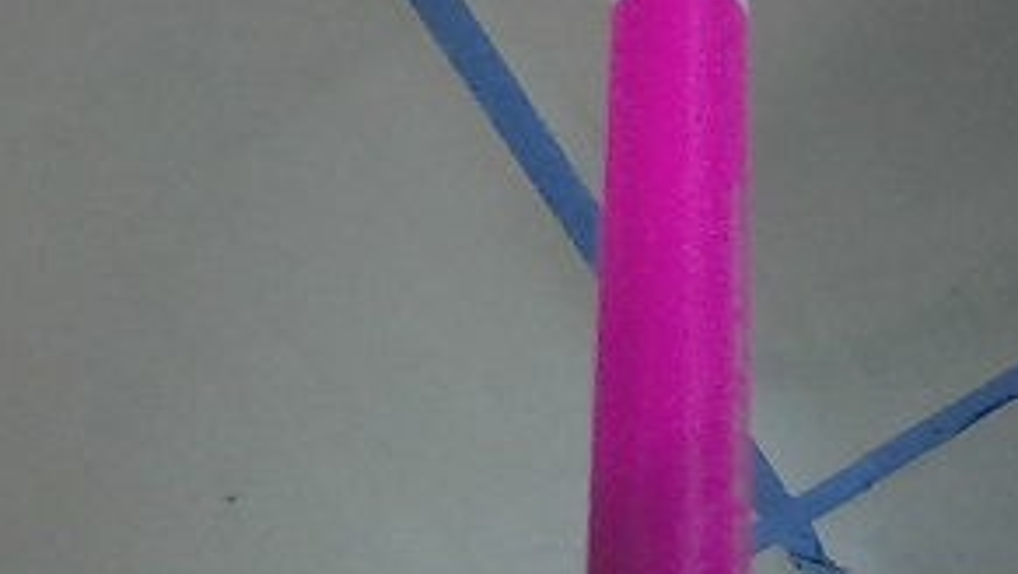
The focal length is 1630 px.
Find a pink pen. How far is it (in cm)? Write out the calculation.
Position in the image: (666, 533)
Endpoints: (599, 332), (746, 332)
Span in the image = 746 − 599 = 147 px
Physical span ≈ 1.5 cm
Depth = focal length × physical span ÷ span in the image = 1630 × 1.5 ÷ 147 = 16.6 cm
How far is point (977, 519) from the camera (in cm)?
44.0
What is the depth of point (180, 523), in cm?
39.6
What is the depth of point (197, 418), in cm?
38.4
